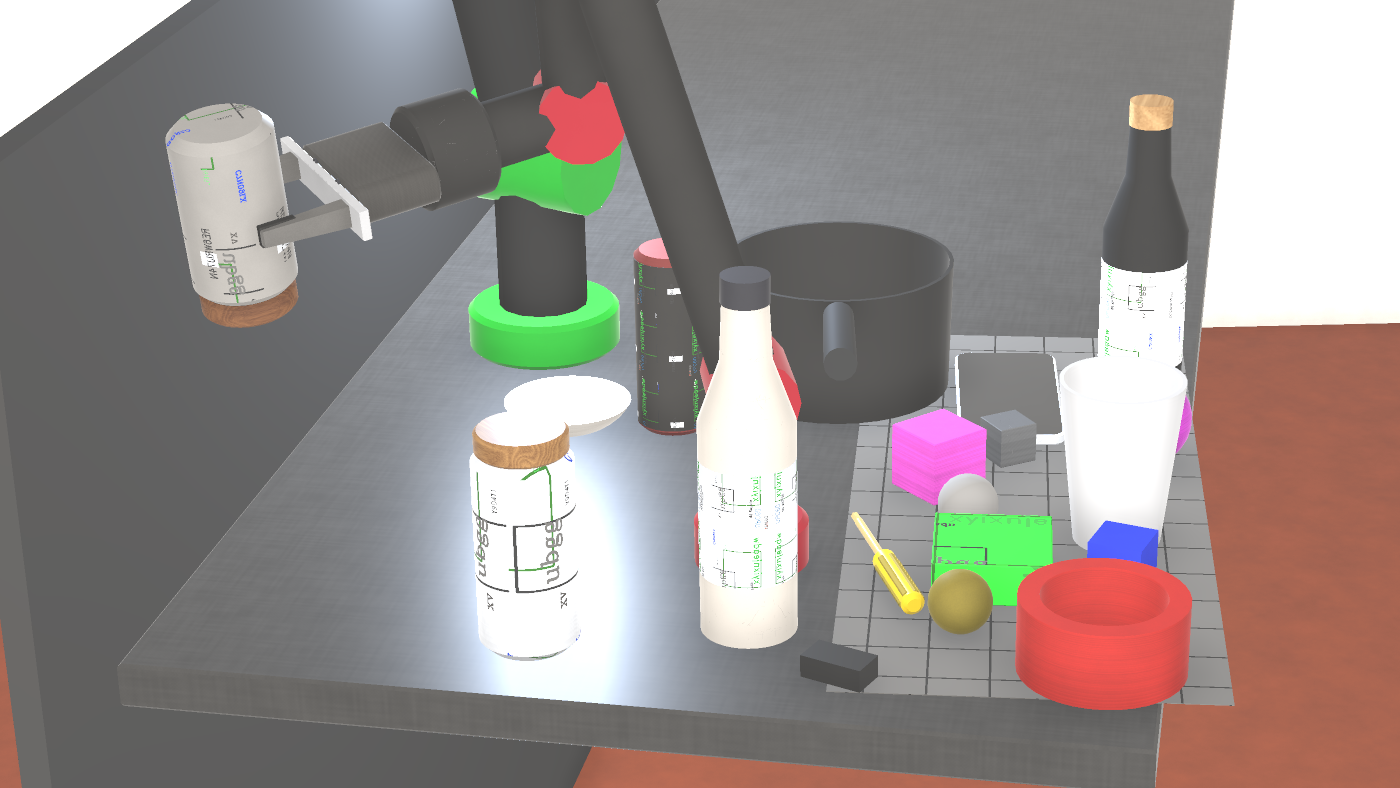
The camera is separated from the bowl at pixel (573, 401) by 2.1 metres.
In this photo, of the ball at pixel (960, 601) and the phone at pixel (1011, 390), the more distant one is the phone.
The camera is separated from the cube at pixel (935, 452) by 1.9 metres.
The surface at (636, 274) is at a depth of 2.0 metres.
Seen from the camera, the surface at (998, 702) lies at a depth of 1.6 metres.
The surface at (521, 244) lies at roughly 2.1 metres from the camera.
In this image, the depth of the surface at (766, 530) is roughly 1.7 metres.
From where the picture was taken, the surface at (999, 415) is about 2.0 metres away.
